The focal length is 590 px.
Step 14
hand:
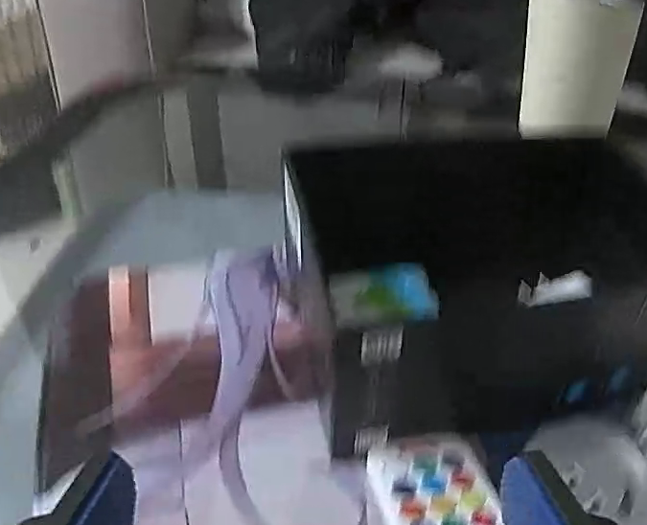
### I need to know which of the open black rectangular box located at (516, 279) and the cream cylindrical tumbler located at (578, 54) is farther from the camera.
cream cylindrical tumbler

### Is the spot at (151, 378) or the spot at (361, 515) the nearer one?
spot at (361, 515)

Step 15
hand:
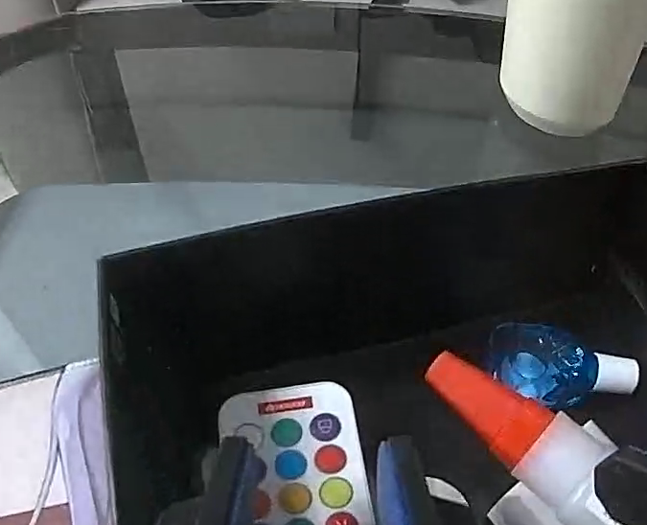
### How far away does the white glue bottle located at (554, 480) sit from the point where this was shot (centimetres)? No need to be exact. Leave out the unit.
13

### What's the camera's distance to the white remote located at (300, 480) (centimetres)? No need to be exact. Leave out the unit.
15

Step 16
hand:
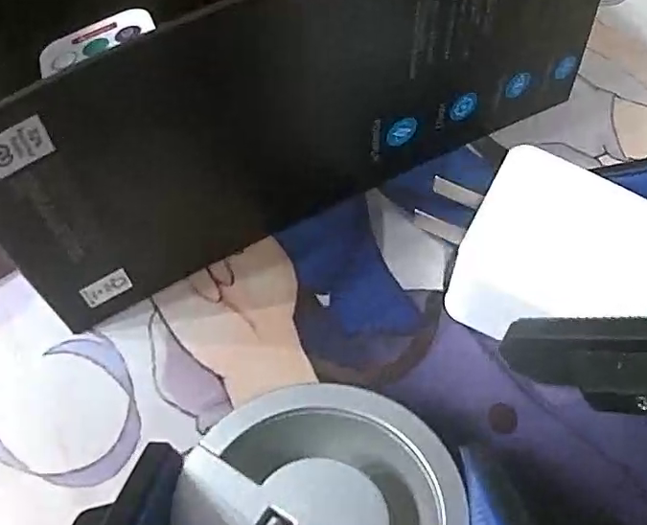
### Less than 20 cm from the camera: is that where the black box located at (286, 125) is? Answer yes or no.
Yes.

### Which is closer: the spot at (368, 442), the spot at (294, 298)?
spot at (368, 442)

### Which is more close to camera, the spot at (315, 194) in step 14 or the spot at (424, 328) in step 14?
spot at (424, 328) in step 14

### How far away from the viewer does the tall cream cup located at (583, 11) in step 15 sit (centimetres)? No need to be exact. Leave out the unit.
24

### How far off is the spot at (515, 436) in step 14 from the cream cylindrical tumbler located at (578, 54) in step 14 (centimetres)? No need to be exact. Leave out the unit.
27

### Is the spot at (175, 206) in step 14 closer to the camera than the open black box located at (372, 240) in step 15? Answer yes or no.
No.

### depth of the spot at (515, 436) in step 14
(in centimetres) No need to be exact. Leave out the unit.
22

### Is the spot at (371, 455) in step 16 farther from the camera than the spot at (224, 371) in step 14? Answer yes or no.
No.

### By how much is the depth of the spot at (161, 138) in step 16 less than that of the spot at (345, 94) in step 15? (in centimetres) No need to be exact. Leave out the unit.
23

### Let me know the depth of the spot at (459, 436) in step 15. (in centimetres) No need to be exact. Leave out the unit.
18

